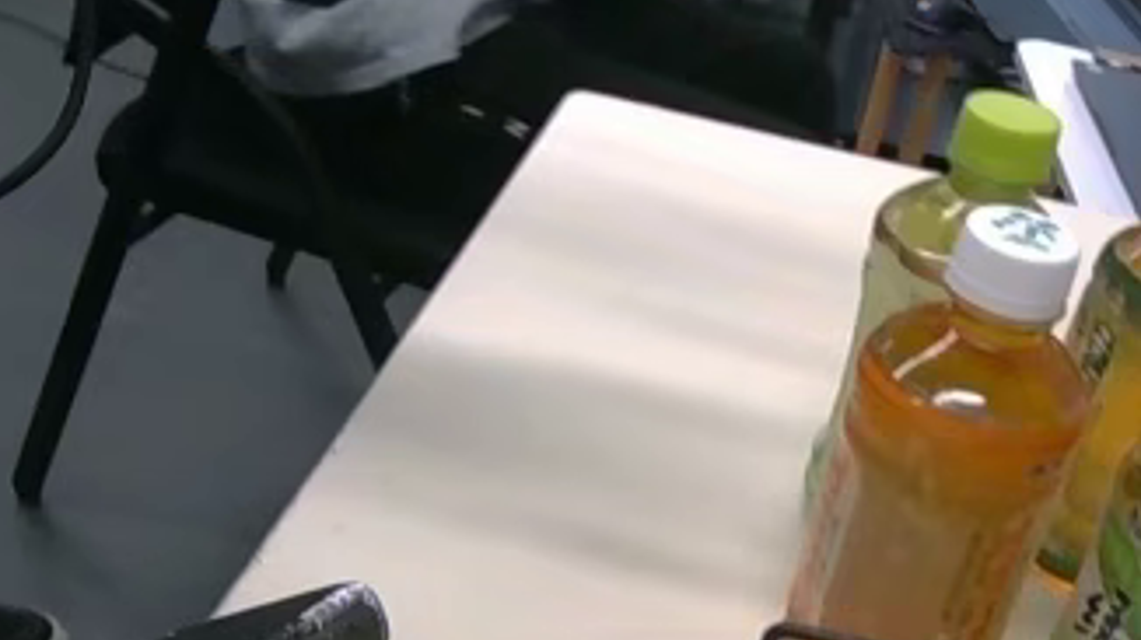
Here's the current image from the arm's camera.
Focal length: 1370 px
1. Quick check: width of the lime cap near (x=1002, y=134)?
2.9 centimeters
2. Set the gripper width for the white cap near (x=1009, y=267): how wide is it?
2.8 centimeters
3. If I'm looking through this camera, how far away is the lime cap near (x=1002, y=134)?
36.7 centimeters
